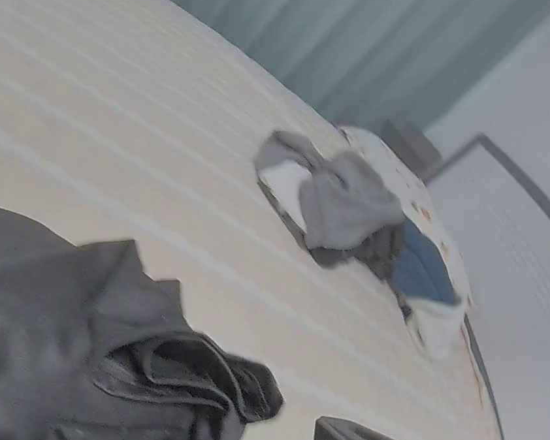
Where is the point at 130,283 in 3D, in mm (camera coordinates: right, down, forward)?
(-87, 39, 191)

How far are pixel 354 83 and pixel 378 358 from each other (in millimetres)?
1440

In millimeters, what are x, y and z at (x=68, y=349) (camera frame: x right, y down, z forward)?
(-99, 64, 137)

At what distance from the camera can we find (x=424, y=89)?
167.4 cm

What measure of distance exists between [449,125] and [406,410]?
1.58 meters

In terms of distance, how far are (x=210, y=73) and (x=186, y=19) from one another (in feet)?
1.47

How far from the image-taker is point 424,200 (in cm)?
118.0

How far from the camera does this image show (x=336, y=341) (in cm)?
39.2

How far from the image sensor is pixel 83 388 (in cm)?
13.3

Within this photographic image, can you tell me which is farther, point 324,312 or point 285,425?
point 324,312

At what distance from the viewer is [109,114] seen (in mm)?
326

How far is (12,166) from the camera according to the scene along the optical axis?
19.3cm

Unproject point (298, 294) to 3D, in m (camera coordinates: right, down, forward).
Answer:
(0.028, 0.082, 0.385)

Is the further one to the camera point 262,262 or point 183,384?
point 262,262

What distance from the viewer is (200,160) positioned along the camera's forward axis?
0.41 meters

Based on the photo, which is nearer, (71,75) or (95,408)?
(95,408)

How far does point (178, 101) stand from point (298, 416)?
42.9 cm

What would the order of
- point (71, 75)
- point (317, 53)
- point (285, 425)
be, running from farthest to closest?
point (317, 53) > point (71, 75) > point (285, 425)

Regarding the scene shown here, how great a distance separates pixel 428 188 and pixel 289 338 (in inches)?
54.09

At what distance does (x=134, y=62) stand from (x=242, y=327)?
0.42 m

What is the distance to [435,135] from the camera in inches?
67.61

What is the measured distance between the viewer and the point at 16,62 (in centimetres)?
26.8

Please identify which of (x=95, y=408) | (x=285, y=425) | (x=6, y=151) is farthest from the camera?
(x=285, y=425)
